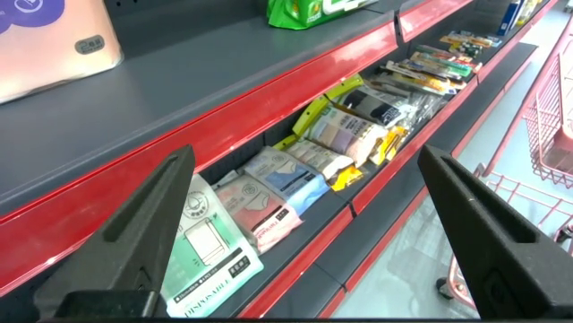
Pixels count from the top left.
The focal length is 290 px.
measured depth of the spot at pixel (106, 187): 21 centimeters
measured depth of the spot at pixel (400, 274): 109 centimeters
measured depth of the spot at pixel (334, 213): 69 centimeters
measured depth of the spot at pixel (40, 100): 26 centimeters
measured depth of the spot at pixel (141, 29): 40 centimeters
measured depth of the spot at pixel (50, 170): 19 centimeters
